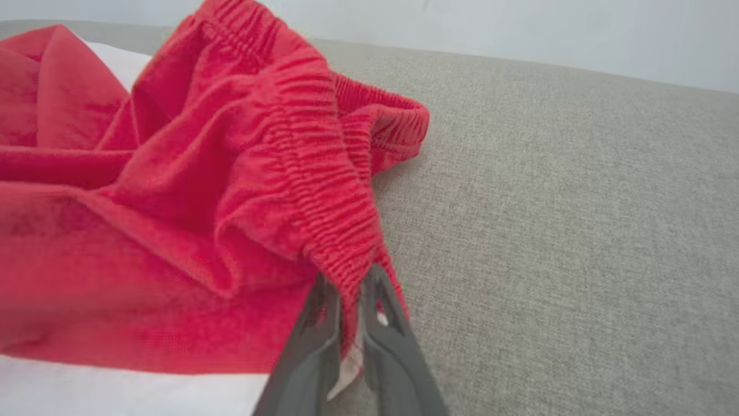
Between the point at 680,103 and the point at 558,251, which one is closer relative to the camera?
the point at 558,251

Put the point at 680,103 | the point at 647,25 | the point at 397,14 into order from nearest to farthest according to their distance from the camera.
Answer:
1. the point at 680,103
2. the point at 647,25
3. the point at 397,14

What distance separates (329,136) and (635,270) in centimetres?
12.5

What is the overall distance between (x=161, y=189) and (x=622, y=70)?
503 mm

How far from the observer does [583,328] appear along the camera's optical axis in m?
0.125

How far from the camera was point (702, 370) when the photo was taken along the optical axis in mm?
113

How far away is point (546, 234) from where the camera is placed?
158mm

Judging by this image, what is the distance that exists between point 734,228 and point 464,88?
0.533 ft

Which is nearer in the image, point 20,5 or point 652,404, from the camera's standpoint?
point 652,404

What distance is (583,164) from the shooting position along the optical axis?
194 millimetres

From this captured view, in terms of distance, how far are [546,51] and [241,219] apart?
0.471 m

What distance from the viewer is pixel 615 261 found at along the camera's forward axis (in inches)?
5.77

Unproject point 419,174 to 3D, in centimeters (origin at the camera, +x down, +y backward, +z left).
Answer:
(-1.5, -18.7, -2.4)

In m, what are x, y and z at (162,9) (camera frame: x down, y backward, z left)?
(-0.292, -0.608, 0.306)

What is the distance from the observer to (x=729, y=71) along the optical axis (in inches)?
16.34

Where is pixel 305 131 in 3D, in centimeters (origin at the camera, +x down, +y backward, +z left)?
(-1.9, -10.3, 1.6)

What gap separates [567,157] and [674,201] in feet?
0.166

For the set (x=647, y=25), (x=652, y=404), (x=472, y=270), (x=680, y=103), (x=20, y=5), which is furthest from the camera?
(x=20, y=5)

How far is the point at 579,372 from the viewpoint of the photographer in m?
0.114

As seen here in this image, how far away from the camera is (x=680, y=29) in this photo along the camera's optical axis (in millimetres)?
414

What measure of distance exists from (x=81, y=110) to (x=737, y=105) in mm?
372

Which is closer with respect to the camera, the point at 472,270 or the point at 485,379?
the point at 485,379

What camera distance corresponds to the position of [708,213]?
0.549ft
